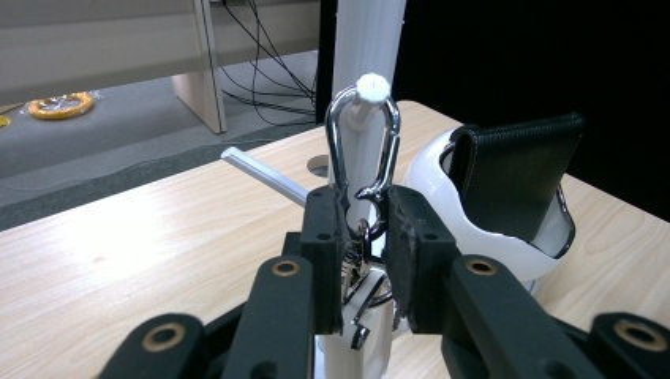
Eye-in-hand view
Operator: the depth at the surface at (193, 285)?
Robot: 0.282 metres
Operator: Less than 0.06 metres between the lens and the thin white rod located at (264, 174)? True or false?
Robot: False
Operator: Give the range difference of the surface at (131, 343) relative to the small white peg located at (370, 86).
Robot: -0.047 metres
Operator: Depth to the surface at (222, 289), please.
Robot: 0.280 metres
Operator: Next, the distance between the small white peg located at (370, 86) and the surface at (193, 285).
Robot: 0.247 metres
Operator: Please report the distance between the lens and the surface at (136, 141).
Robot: 1.634 metres
